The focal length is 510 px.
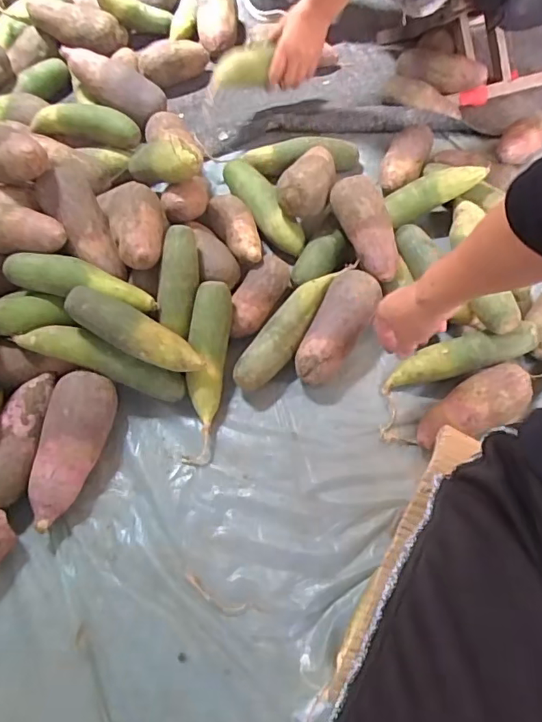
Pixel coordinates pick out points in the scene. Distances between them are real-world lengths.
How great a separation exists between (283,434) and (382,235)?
0.302 m

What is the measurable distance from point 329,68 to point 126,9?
43.0 centimetres

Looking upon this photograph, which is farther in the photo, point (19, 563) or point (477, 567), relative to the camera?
point (19, 563)

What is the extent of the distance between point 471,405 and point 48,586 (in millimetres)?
541

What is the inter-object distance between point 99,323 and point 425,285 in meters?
0.375

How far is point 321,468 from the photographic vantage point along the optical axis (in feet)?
2.103

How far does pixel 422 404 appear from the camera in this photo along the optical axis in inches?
27.02

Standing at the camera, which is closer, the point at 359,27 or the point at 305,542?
the point at 305,542

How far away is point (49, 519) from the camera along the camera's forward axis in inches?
23.16

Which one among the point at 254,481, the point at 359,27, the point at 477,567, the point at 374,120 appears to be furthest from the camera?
the point at 359,27

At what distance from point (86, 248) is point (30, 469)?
0.293 meters

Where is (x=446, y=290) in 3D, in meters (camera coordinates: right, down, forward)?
(0.155, -0.062, 0.447)

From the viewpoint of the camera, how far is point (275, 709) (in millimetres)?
516

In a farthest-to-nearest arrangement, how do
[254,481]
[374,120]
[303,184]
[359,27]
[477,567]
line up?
[359,27]
[374,120]
[303,184]
[254,481]
[477,567]

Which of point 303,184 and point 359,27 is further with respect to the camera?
point 359,27

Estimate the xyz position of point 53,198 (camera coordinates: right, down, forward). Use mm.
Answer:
(-286, -214, 667)

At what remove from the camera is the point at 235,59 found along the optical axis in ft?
2.693

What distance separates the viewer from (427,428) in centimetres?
62.8

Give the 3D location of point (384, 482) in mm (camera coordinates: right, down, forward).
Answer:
(142, 151, 633)

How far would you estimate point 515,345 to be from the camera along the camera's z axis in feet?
2.107

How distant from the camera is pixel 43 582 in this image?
1.887ft

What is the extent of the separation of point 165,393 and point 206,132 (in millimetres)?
528

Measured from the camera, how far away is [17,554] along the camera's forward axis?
1.942 feet
